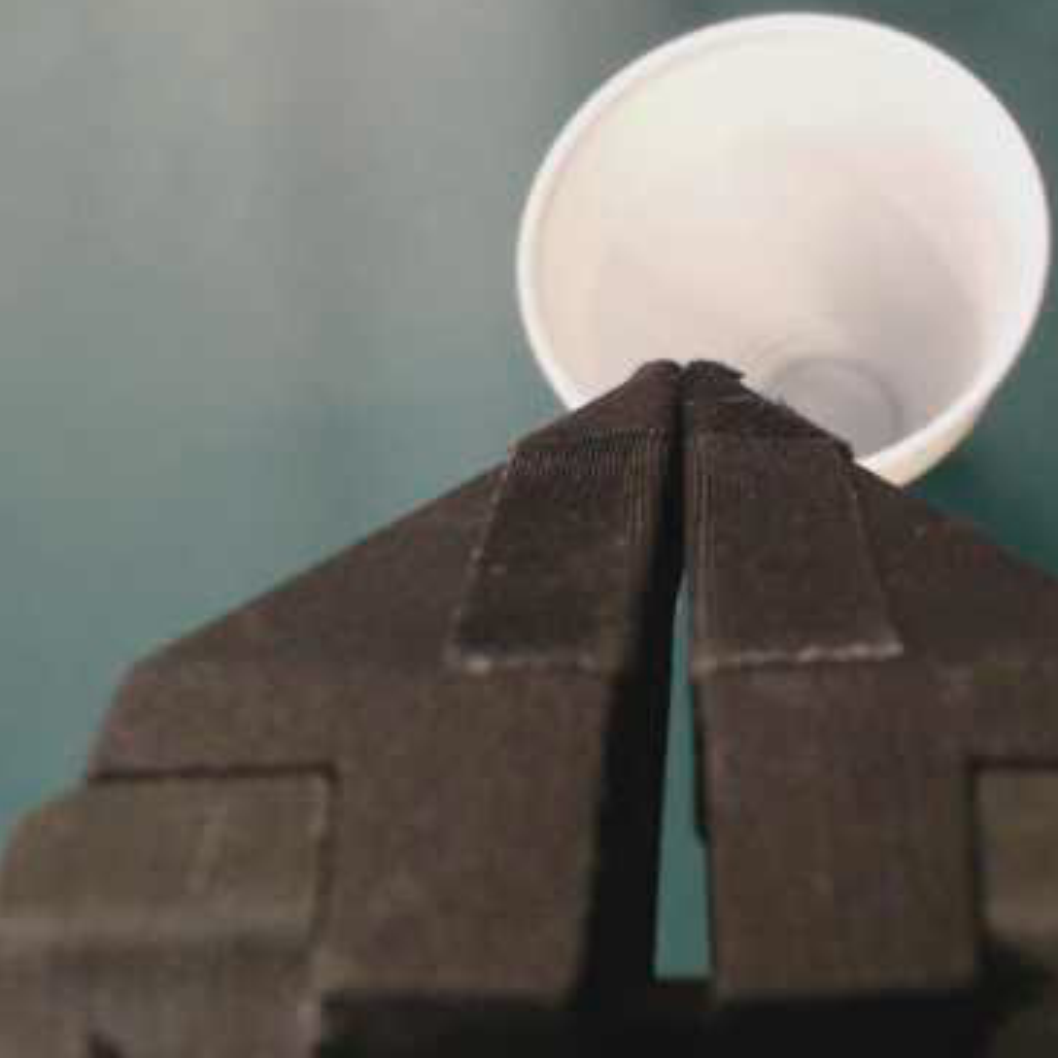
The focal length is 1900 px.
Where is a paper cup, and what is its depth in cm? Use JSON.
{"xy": [788, 228], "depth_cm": 33.2}
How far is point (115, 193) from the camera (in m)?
0.389
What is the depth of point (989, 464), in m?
0.340
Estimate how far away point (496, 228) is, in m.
0.373
